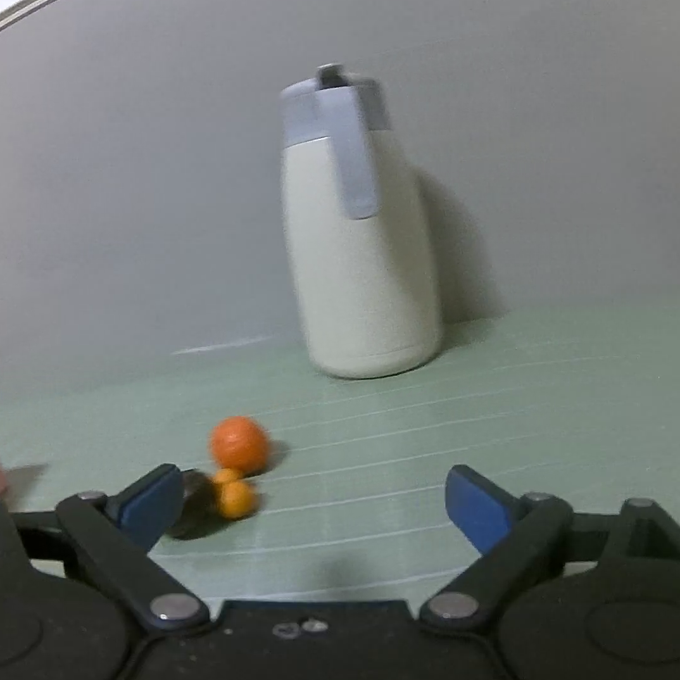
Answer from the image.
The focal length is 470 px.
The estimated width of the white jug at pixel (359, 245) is 12.6 cm.
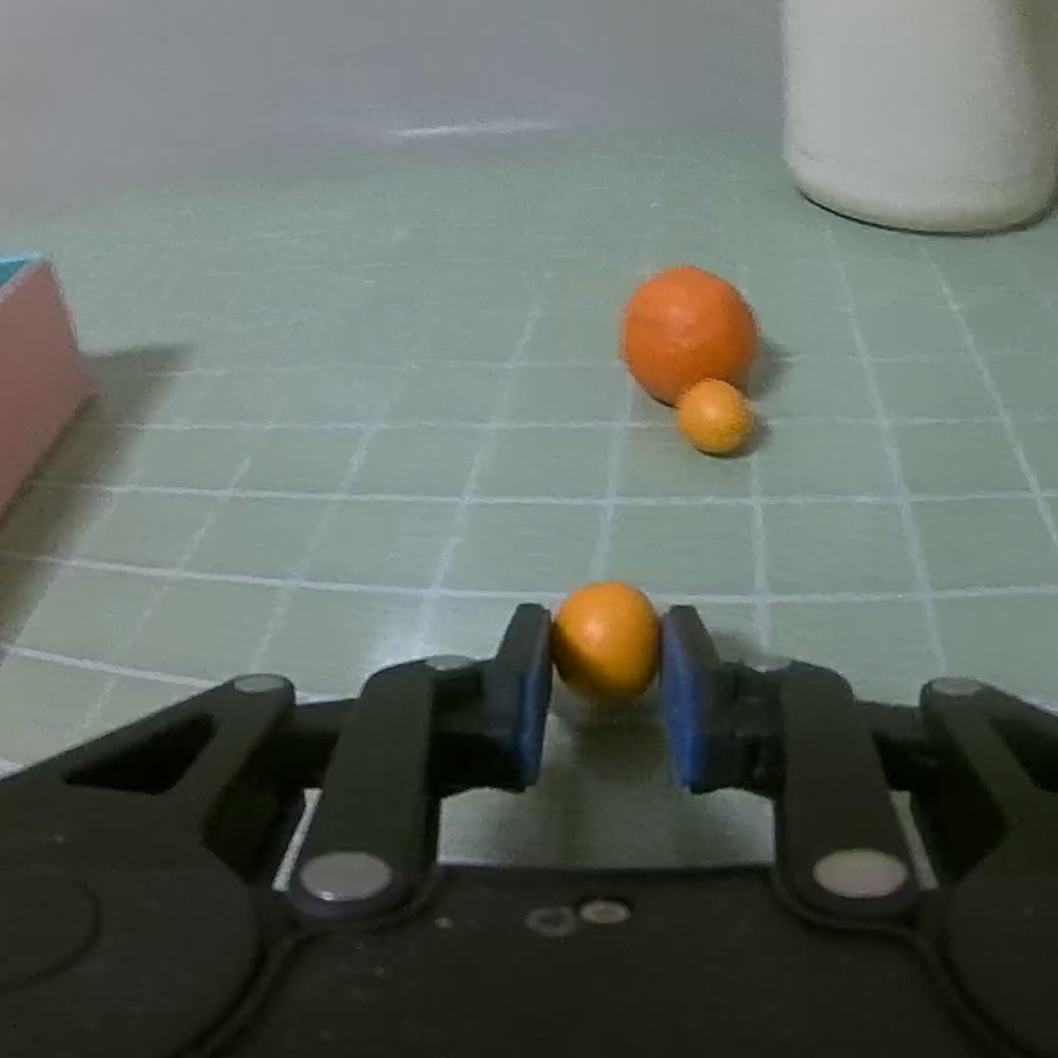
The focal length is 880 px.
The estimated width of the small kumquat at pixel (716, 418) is 2.2 cm.
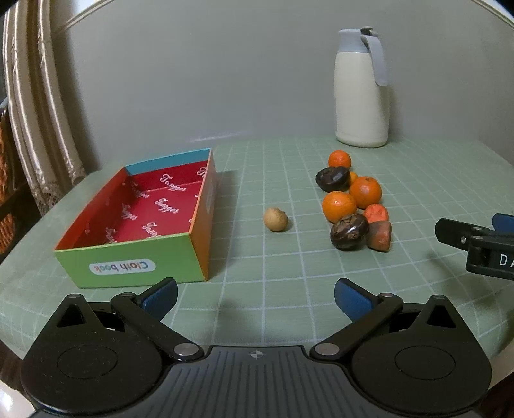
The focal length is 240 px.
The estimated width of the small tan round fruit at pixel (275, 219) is 3.0 cm.
